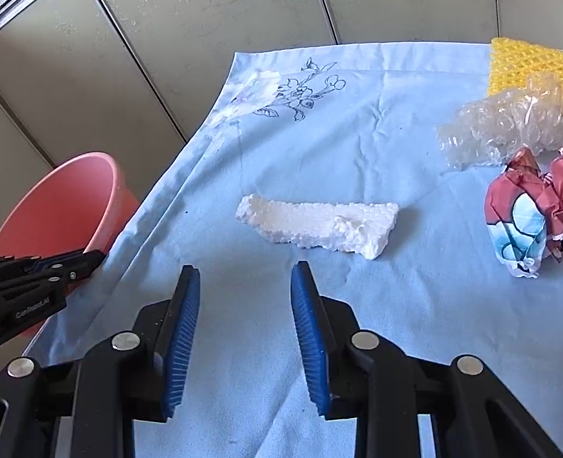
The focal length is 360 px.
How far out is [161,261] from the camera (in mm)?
239

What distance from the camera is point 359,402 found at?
71mm

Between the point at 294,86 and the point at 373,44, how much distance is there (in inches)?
3.51

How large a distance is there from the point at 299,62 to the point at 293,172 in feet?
0.48

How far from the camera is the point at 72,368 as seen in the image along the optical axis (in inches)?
2.83

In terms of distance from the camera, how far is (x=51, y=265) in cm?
20.7

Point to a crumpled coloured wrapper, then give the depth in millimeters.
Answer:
(532,206), 128 millimeters

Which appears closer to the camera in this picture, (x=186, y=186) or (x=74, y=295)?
(x=74, y=295)

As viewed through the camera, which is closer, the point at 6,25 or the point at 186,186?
the point at 186,186

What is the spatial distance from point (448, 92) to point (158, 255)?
254 millimetres

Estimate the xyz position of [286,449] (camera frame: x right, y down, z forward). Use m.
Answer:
(0.005, 0.103, 0.144)

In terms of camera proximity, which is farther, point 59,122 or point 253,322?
point 59,122

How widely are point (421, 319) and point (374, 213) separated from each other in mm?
65

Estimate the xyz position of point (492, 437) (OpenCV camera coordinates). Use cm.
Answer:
(4.2, 4.2, 5.2)

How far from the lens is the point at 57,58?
23.28 inches

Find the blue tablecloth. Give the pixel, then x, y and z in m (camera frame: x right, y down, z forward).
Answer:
(416, 322), at (0.067, 0.047, 0.165)

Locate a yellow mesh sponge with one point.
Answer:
[532,69]

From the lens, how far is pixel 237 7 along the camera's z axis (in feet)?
1.87

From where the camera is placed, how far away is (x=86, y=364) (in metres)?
0.07

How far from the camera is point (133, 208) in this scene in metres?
0.30
